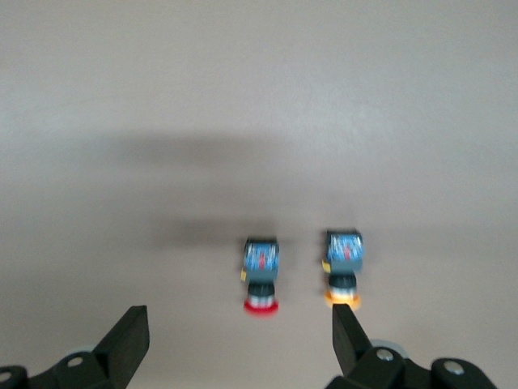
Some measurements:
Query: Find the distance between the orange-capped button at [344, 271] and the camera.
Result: 32.5 centimeters
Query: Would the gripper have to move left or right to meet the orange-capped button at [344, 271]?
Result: right
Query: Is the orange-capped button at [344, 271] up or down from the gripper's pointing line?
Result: down
